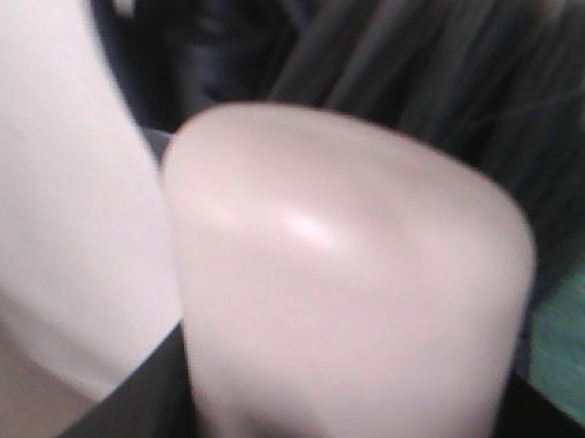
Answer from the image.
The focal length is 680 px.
Judging by eye, the spot at pixel <0, 265> is 22 cm from the camera.
From the spot at pixel <542, 409> to the spot at pixel <137, 102> it is 9 cm.
The picture puts the spot at pixel <119, 177> at a depth of 16 cm.
